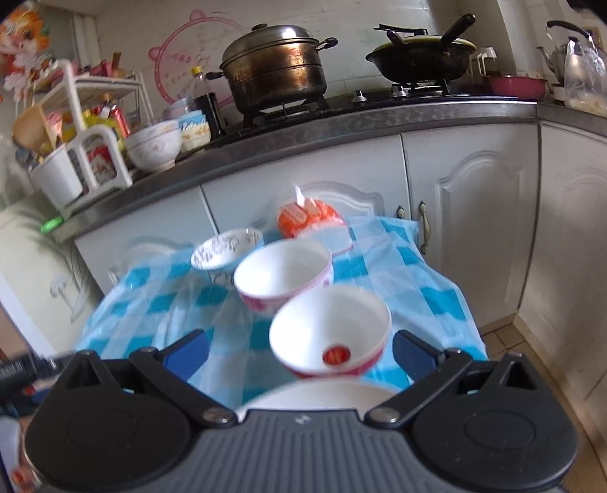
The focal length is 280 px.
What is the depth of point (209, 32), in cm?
69.7
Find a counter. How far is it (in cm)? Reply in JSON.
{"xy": [341, 117], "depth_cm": 43.1}
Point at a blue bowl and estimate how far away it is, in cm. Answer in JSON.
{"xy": [225, 251], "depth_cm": 47.0}
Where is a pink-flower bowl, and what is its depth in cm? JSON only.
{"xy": [282, 274], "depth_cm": 38.2}
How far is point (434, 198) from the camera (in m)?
0.53
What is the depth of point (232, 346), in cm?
32.1
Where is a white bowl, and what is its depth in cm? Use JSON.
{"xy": [153, 146], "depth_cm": 44.9}
